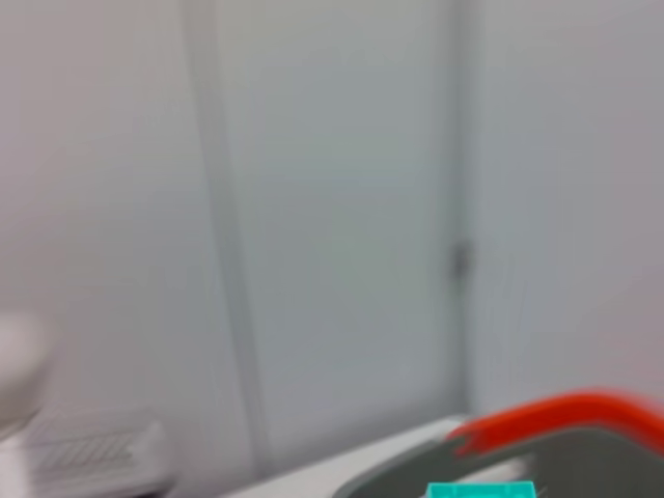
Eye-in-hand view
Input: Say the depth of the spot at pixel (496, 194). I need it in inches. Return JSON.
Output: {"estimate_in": 27.0}
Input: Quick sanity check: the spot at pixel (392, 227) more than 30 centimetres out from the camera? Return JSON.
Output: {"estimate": true}
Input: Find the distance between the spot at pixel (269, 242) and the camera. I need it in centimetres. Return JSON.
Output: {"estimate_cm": 65.6}
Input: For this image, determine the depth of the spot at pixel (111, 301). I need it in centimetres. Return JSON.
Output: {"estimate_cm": 62.3}
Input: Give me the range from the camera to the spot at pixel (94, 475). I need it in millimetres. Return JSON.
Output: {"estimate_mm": 676}
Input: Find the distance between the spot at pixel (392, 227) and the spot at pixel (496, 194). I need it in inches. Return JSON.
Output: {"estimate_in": 4.6}
